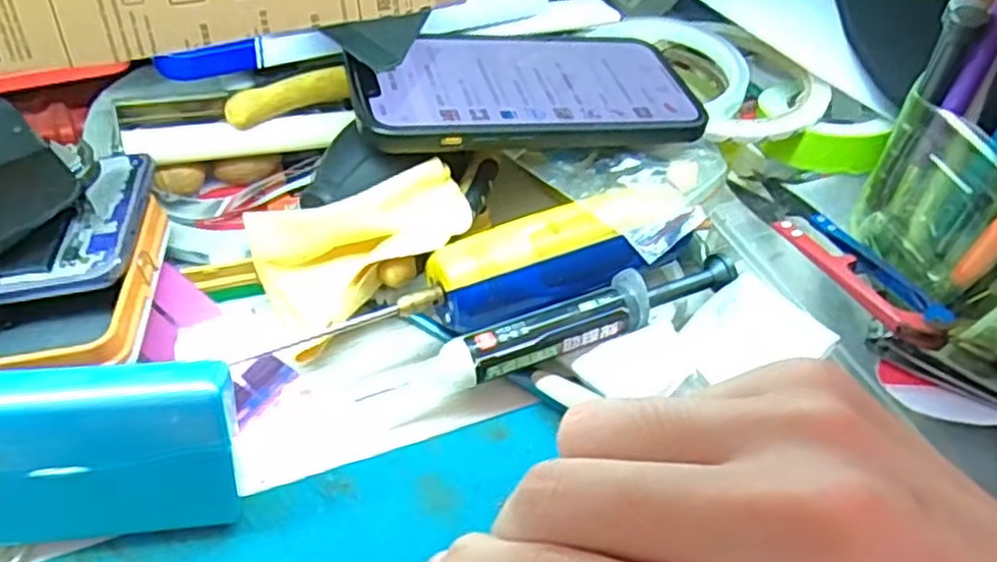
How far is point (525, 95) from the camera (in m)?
0.31
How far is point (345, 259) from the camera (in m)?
0.27
